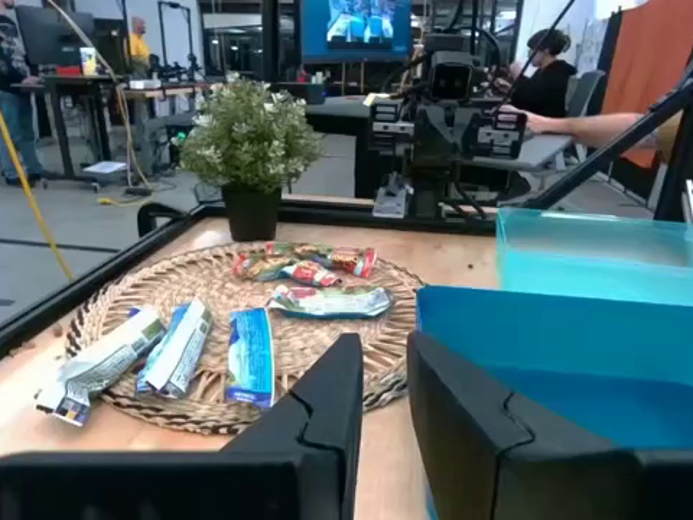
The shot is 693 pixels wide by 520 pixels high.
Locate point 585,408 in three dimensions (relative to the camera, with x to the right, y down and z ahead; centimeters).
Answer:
(18.3, 11.4, 35.8)

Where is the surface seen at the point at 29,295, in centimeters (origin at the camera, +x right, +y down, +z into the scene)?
(-160.6, 18.0, 231.5)

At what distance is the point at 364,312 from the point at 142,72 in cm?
430.4

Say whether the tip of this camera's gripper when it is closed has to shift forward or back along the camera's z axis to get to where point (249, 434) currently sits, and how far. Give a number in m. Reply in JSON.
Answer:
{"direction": "back", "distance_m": 0.047}

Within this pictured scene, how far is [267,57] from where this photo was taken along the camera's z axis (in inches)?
45.61

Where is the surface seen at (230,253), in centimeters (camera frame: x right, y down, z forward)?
(-15.6, -0.8, 62.2)

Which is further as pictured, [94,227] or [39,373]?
[94,227]

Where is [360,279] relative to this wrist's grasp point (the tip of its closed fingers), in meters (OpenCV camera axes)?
(0.008, 0.003, 0.458)

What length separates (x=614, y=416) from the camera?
1.147ft

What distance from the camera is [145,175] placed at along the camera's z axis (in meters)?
4.187

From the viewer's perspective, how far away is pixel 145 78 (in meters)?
3.919

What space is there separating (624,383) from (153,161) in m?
4.538

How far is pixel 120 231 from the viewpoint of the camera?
10.182 ft

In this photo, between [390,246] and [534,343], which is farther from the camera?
[390,246]

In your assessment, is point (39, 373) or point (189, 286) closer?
point (39, 373)

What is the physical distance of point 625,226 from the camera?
0.642 metres

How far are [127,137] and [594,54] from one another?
13.406 ft

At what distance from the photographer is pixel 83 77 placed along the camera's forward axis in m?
3.515

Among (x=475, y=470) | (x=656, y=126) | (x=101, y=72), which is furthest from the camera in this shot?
(x=101, y=72)

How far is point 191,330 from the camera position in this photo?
0.393 metres

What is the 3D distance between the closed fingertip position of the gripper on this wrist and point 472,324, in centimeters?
29.9

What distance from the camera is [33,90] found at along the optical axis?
11.609ft

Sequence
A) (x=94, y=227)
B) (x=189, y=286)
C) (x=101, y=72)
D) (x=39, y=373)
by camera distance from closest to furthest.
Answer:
(x=39, y=373) → (x=189, y=286) → (x=94, y=227) → (x=101, y=72)

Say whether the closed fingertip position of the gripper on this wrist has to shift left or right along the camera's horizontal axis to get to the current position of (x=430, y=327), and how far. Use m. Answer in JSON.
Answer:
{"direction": "right", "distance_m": 0.062}

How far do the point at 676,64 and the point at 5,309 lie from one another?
14.441ft

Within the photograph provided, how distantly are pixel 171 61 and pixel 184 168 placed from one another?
4.309 meters

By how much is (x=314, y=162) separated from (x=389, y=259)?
6.66 inches
